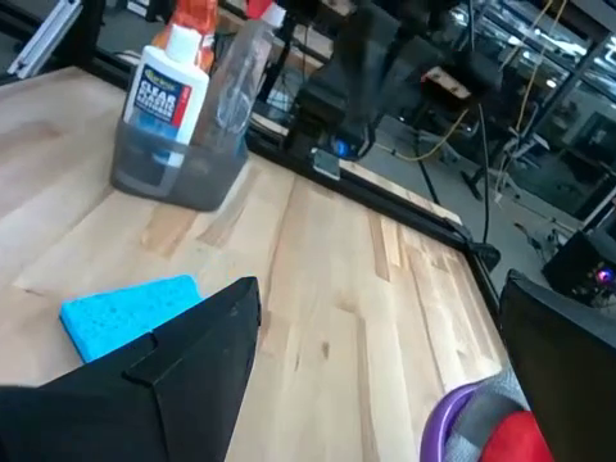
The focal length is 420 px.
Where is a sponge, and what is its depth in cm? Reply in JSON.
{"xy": [131, 315], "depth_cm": 31.8}
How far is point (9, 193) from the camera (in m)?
0.376
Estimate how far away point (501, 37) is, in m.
4.567
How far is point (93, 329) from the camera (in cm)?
29.4
